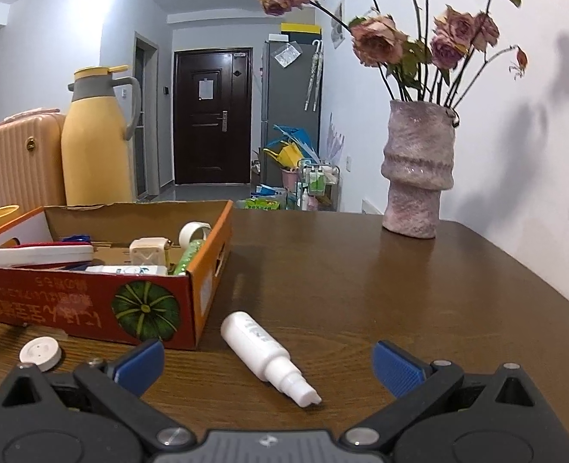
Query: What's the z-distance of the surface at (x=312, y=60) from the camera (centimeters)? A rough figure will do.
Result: About 277 cm.
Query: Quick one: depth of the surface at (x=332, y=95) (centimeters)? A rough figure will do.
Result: Somewhere near 238 cm.
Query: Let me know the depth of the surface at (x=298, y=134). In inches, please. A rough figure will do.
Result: I'd estimate 104 in.
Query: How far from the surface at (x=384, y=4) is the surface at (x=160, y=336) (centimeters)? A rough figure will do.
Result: Approximately 154 cm.
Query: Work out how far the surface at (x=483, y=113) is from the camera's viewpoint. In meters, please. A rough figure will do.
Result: It's roughly 0.59 m from the lens.
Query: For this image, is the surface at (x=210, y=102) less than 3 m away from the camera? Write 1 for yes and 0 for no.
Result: 0
